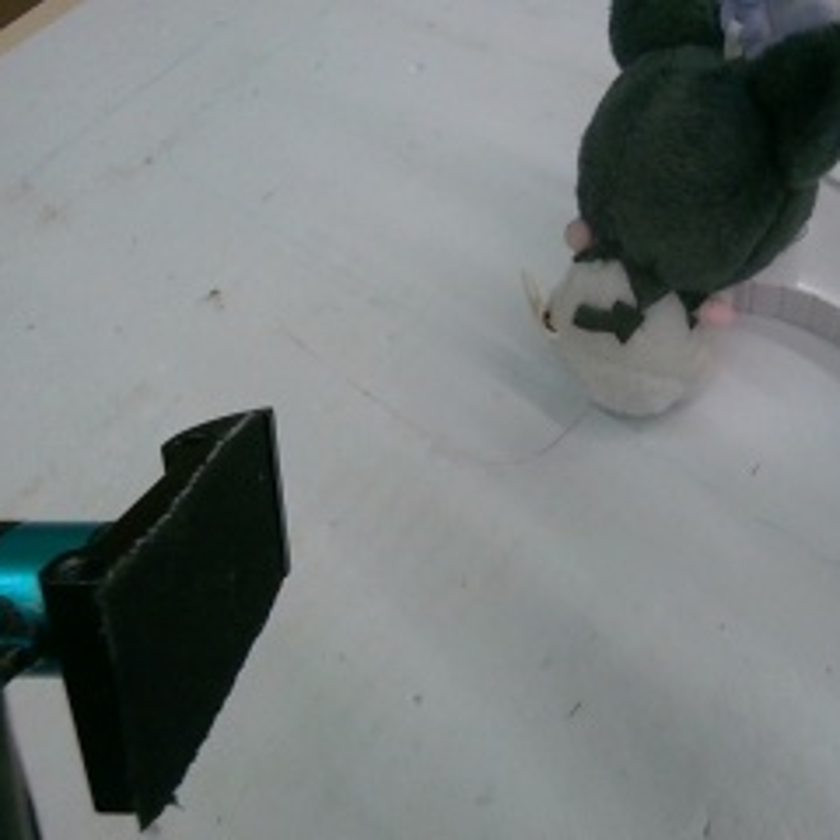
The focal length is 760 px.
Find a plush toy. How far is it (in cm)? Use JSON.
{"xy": [719, 134], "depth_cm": 17.6}
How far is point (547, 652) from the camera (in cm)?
21.2
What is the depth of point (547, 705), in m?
0.205
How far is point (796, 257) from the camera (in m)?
0.253
